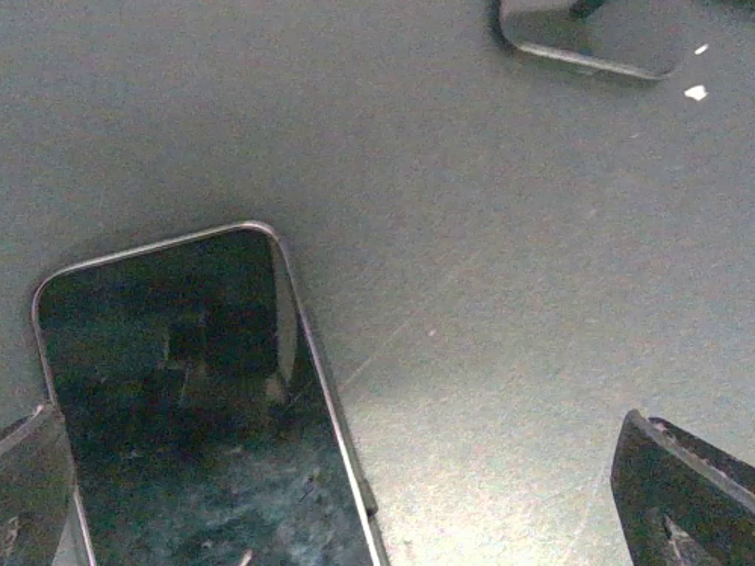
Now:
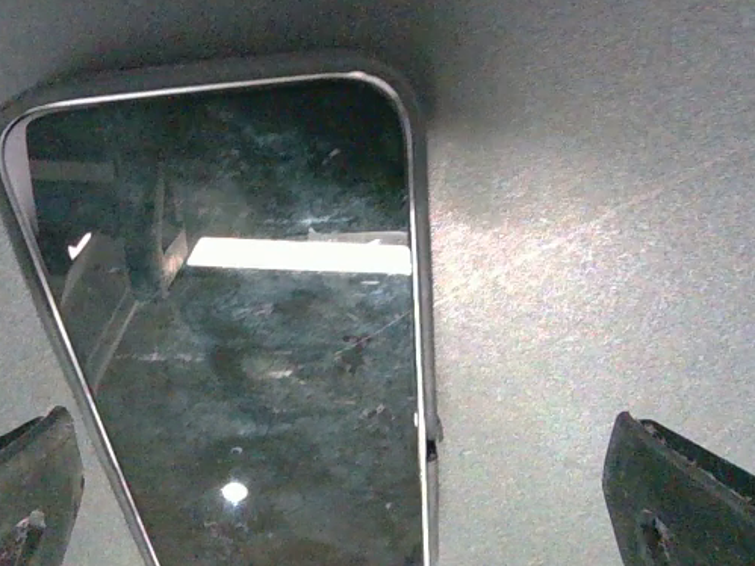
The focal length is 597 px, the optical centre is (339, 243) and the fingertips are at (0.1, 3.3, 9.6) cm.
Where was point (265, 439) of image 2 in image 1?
[229, 526]
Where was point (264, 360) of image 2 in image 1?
[220, 439]
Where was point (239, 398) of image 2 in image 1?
[204, 484]
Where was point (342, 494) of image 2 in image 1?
out of view
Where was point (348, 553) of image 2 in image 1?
out of view
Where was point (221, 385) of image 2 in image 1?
[189, 472]
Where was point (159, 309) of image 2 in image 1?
[138, 408]
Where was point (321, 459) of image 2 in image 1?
[279, 540]
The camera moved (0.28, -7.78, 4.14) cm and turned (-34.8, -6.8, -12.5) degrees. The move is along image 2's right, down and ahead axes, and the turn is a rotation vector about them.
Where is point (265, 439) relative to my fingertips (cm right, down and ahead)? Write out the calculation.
Match in image 1: (229, 526)
Lens distortion: small
Corrected for the turn = (229, 526) rotated by (34.8, 6.8, 12.5) degrees = (293, 125)
Disparity in y = 125 − 439 = -314 px
Pixels from centre = 125 − 243 = -118 px
Depth = (focal length × move down − pixels from centre × move ahead) / disparity = (597 × (-7.78) − (-118) × 4.14) / (-314) = (-4644.66 − (-488.52)) / (-314) = -4156.14 / (-314) = 13.2 cm
Right of the camera = (x − centre x) × depth / focal length = (265 − 339) × 13.2 / 597 = -1.6 cm
Down from the camera = (y − centre y) × depth / focal length = (439 − 243) × 13.2 / 597 = 4.3 cm
From the fingertips = (right, down, depth) − fingertips = (-1.6, 4.3, 13.2) − (0.1, 3.3, 9.6) = (-1.7, 1.0, 3.6) cm
Between the fingers? no
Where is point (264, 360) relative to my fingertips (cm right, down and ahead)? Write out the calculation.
Match in image 1: (220, 439)
Lens distortion: small
Corrected for the turn = (220, 439) rotated by (34.8, 6.8, 12.5) degrees = (295, 44)
Disparity in y = 44 − 360 = -316 px
Pixels from centre = 44 − 243 = -199 px
Depth = (focal length × move down − pixels from centre × move ahead) / disparity = (597 × (-7.78) − (-199) × 4.14) / (-316) = (-4644.66 − (-823.86)) / (-316) = -3820.8 / (-316) = 12.1 cm
Right of the camera = (x − centre x) × depth / focal length = (264 − 339) × 12.1 / 597 = -1.5 cm
Down from the camera = (y − centre y) × depth / focal length = (360 − 243) × 12.1 / 597 = 2.4 cm
From the fingertips = (right, down, depth) − fingertips = (-1.5, 2.4, 12.1) − (0.1, 3.3, 9.6) = (-1.6, -0.9, 2.5) cm
Between the fingers? no
